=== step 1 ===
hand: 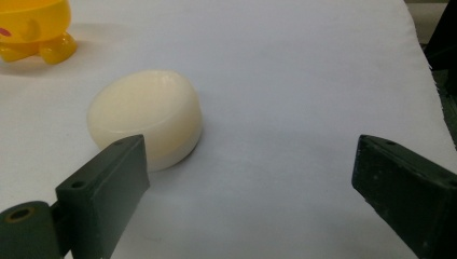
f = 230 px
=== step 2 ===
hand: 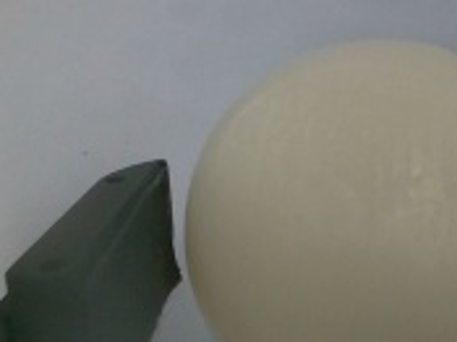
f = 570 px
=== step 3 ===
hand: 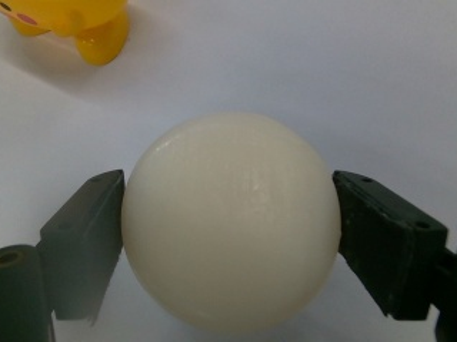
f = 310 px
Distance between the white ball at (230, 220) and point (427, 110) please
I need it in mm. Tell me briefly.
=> 149 millimetres or so.
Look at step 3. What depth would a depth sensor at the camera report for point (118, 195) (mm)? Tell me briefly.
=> Close to 87 millimetres.
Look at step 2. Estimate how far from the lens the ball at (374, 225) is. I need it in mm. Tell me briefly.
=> The depth is 73 millimetres.
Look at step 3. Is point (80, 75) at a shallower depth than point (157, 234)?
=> No
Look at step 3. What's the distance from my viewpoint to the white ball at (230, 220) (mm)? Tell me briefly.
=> Depth: 74 millimetres.
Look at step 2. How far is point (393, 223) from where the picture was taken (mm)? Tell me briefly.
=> 72 millimetres or so.
